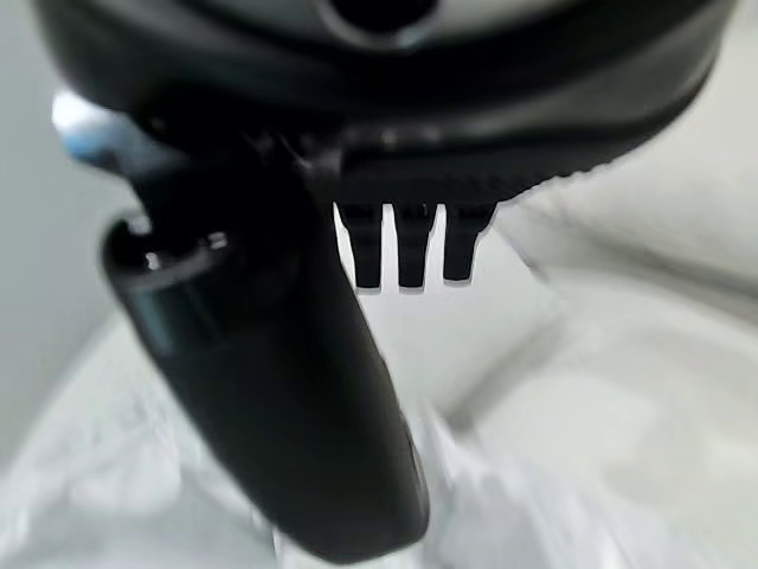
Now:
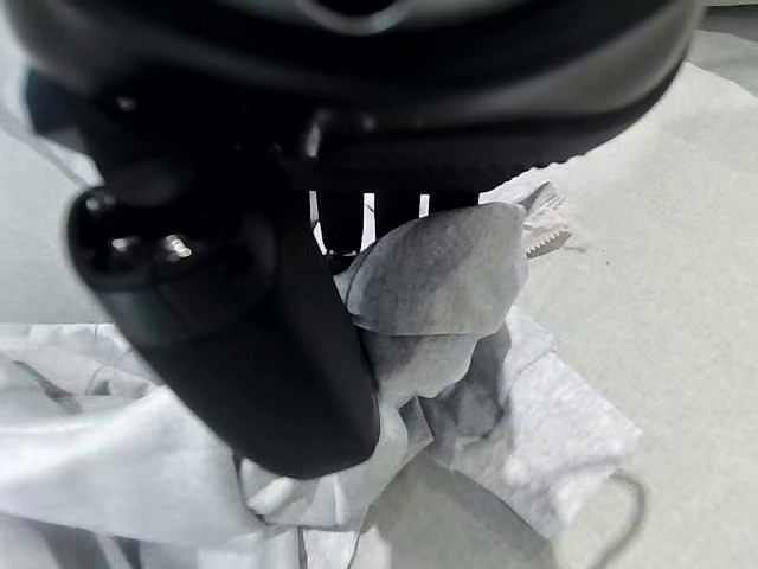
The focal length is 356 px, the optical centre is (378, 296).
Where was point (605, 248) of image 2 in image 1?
[716, 525]
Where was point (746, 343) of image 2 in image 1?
out of view
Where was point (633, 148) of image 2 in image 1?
[728, 405]
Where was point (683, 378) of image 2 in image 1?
out of view
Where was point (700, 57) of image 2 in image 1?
out of view
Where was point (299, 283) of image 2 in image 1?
on the gripper
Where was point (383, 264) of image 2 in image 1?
moved
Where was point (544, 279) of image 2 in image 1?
[657, 552]
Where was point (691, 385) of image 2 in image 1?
out of view
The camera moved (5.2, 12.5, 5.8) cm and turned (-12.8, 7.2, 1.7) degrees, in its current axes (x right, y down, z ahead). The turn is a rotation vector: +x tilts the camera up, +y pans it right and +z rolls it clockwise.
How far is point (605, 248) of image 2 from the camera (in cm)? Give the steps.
Match in image 1: (716, 525)
Lens distortion: small
Corrected for the turn = (716, 525) rotated by (12.8, -7.2, -1.7) degrees = (617, 403)
Shift in y = 403 - 248 = 155 px
Pixels from centre = 403 - 296 = 107 px
Depth = (focal length · move down - pixels from centre · move ahead) / shift = (356 · 12.5 - 107 · 5.8) / 155 = (4450 - 620.6) / 155 = 3829.4 / 155 = 24.7 cm
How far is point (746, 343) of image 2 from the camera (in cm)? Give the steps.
Match in image 1: out of view, so can't triangulate
Depth ≈ 18.0 cm
